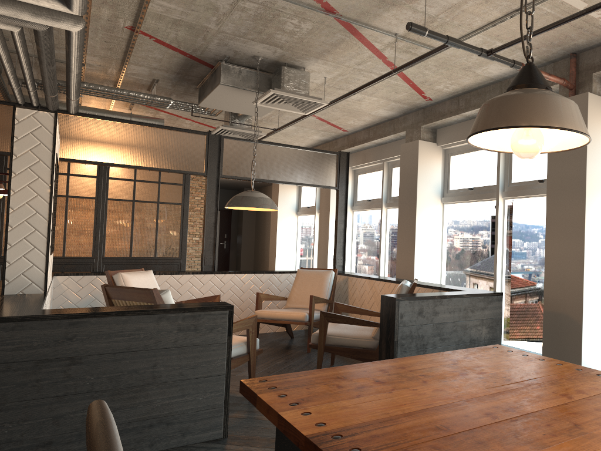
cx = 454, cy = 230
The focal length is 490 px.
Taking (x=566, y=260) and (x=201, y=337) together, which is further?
(x=566, y=260)

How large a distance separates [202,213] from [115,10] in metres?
7.80

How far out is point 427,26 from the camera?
13.6ft

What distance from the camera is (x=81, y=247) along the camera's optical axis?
6794 mm

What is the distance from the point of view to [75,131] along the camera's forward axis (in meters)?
5.93

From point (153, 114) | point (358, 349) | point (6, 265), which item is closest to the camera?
point (6, 265)

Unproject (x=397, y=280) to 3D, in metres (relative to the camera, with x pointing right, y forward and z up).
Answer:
(-0.67, 5.59, -0.58)

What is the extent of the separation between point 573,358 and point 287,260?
8.30 m

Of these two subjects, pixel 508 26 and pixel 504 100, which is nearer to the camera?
pixel 504 100

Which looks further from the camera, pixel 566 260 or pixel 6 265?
pixel 566 260

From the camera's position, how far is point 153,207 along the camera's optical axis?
24.0 ft

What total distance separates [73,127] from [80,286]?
2.02m

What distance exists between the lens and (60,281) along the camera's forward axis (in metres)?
5.24

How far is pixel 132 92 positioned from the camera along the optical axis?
568cm

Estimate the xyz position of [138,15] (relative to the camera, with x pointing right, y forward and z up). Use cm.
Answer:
(-267, 410, 181)

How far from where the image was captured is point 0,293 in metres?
3.36

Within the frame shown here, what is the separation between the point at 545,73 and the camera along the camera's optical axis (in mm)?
4265

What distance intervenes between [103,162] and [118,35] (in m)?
2.21

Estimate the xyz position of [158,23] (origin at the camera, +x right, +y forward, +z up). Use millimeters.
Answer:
(-2586, 4239, 1798)

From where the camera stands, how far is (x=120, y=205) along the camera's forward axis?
279 inches

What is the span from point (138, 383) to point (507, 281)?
3936 mm

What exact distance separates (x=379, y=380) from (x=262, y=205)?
11.8 feet

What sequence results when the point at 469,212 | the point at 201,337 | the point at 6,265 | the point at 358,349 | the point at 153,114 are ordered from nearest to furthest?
the point at 201,337
the point at 6,265
the point at 358,349
the point at 469,212
the point at 153,114
